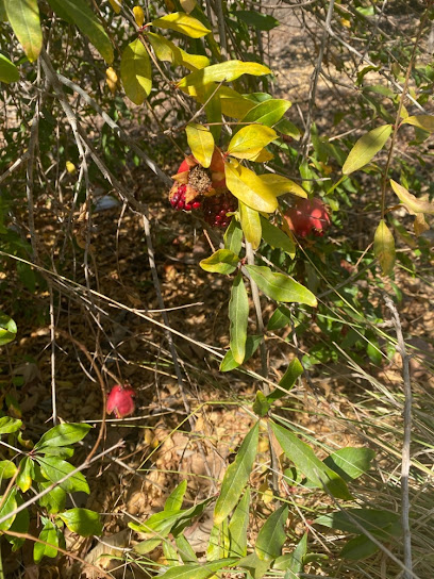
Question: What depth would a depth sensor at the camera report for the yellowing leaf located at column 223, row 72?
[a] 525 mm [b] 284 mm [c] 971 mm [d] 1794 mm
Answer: a

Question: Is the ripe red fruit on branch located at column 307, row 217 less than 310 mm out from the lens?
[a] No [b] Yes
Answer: a

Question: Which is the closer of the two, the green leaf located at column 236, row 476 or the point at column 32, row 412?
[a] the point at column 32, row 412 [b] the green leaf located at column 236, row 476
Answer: b

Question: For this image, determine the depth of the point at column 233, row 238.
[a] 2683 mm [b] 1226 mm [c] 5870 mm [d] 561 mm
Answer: d

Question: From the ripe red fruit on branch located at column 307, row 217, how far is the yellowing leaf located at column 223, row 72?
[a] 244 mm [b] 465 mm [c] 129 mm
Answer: a

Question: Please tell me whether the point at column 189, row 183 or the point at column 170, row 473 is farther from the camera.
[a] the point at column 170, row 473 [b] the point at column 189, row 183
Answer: a

